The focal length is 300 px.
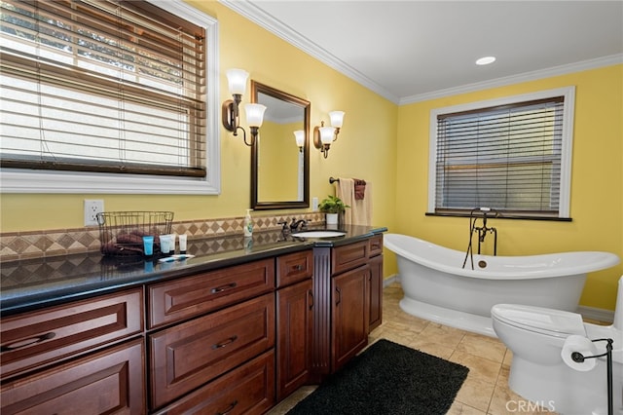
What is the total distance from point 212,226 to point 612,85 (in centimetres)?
380

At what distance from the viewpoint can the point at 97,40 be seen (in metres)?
1.41

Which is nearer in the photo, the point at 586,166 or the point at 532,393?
the point at 532,393

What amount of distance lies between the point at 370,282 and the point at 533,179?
235cm

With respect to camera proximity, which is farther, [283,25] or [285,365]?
[283,25]

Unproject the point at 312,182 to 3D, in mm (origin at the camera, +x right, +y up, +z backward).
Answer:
(13, 225, -2680)

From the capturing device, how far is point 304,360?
1736mm

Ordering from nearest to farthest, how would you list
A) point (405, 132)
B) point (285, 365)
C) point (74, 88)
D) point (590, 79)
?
point (74, 88) → point (285, 365) → point (590, 79) → point (405, 132)

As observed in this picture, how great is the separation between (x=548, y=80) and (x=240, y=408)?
3963 mm

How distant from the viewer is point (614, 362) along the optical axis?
1521 mm

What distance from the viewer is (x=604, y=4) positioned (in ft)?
6.53

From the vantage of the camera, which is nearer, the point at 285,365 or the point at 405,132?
the point at 285,365

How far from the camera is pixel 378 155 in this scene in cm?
363

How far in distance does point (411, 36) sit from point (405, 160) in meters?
1.82

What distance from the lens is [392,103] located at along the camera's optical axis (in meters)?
3.89

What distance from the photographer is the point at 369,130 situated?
3453 millimetres

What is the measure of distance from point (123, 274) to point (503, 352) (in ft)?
8.72

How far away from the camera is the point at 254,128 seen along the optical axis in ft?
6.37

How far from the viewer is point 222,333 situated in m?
1.29

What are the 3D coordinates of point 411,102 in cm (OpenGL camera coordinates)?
(132, 139, -392)

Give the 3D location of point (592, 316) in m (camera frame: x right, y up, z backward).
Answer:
(2.76, -1.07, -2.90)

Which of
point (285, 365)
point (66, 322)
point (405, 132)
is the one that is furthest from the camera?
point (405, 132)

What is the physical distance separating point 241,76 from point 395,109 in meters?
2.72
